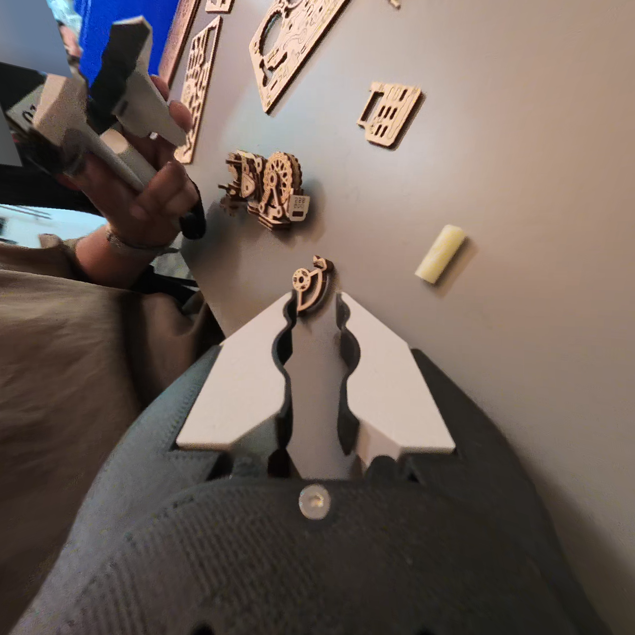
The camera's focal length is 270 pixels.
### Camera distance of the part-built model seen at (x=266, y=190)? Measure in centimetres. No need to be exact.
19 cm

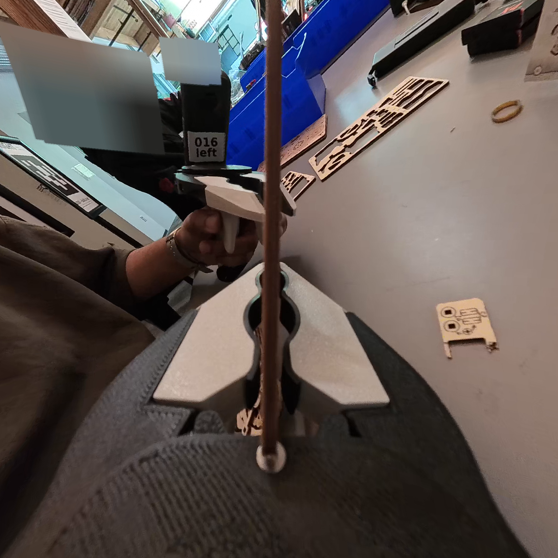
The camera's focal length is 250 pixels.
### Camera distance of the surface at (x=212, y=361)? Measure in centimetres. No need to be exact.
7 cm

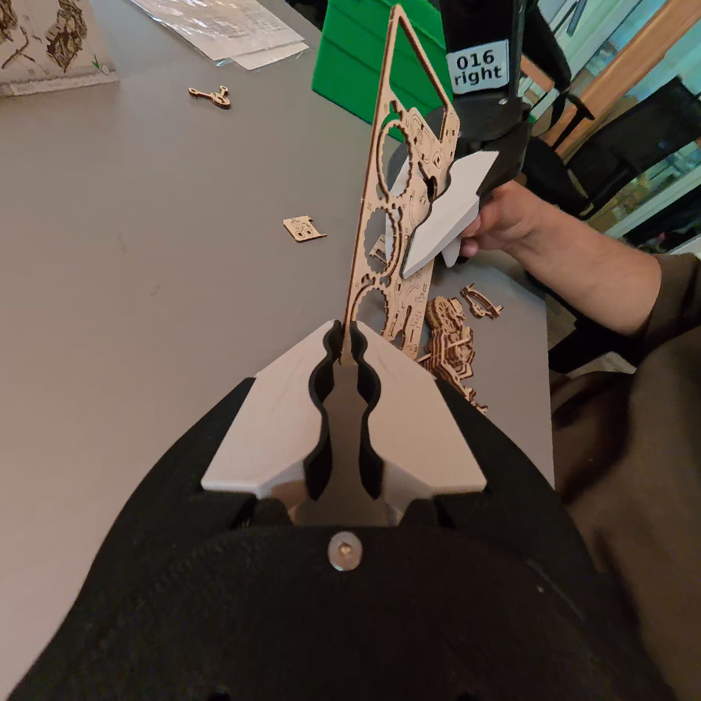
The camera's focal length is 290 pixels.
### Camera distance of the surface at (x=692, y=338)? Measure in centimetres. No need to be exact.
27 cm

